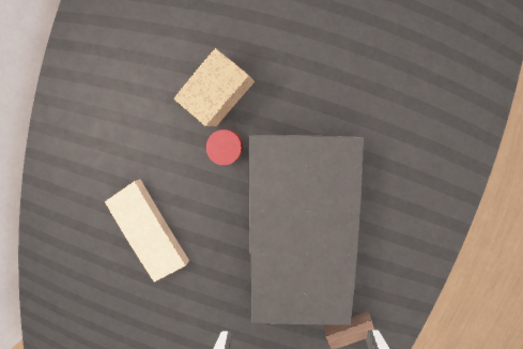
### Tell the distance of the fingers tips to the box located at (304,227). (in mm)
275

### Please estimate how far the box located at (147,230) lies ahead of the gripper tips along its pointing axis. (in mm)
297

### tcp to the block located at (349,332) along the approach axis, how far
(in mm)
261

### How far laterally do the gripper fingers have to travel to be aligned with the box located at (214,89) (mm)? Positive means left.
87

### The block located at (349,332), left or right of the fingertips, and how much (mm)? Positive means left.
-91

